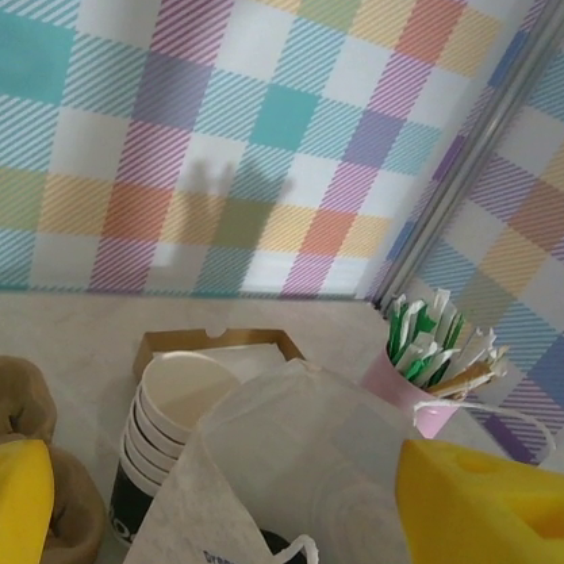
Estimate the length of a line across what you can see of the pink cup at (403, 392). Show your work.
Real size ≈ 9.8 cm
Opposite edges: (369, 366), (443, 423)
Size in the image = √((443 − 369)² + (423 − 366)²) = 93 px
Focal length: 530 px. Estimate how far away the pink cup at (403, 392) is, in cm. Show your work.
Depth = focal length × real size ÷ size in the image = 530 × 9.8 ÷ 93 = 55.8 cm
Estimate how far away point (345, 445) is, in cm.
35.2
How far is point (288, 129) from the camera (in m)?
0.770
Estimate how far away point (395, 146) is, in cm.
87.2
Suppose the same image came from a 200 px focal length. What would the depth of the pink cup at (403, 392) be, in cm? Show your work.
Depth = focal length × real size ÷ size in the image = 200 × 9.8 ÷ 93 = 21.1 cm
